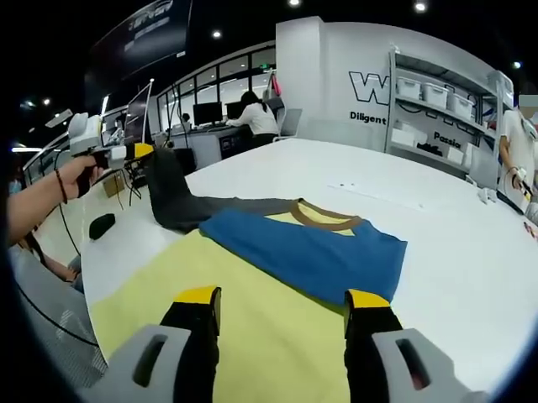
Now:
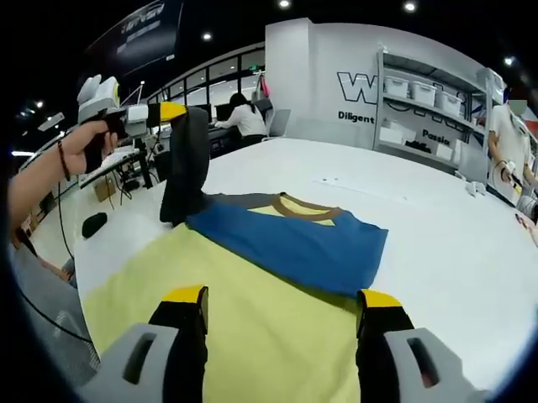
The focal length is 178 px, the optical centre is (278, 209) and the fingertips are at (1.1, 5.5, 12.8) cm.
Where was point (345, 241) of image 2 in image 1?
[365, 252]
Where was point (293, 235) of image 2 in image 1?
[311, 245]
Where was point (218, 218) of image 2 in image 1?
[232, 225]
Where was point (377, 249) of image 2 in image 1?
[396, 261]
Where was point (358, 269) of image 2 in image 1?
[378, 282]
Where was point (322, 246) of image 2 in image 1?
[341, 257]
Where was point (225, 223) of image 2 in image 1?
[240, 231]
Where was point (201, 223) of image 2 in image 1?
[215, 230]
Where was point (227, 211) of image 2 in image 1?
[242, 218]
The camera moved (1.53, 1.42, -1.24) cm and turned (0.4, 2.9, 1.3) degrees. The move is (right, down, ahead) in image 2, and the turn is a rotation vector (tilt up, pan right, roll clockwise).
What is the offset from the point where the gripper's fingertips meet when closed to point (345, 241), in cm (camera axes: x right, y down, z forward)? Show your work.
Same point in image 1: (365, 252)
Lens distortion: too large to triangulate
Depth by eye ≈ 25.2 cm
Right of the camera ≈ 10.1 cm
Down from the camera ≈ 4.8 cm
Offset = (right, down, depth) - fingertips = (10.1, 4.8, 25.2) - (1.1, 5.5, 12.8) = (9.0, -0.7, 12.4) cm
Between the fingers? no
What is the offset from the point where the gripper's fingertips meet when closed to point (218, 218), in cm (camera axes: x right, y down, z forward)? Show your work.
Same point in image 1: (232, 225)
Lens distortion: too large to triangulate
Depth by eye ≈ 30.2 cm
Right of the camera ≈ -10.7 cm
Down from the camera ≈ 1.6 cm
Offset = (right, down, depth) - fingertips = (-10.7, 1.6, 30.2) - (1.1, 5.5, 12.8) = (-11.8, -3.9, 17.4) cm
Between the fingers? no
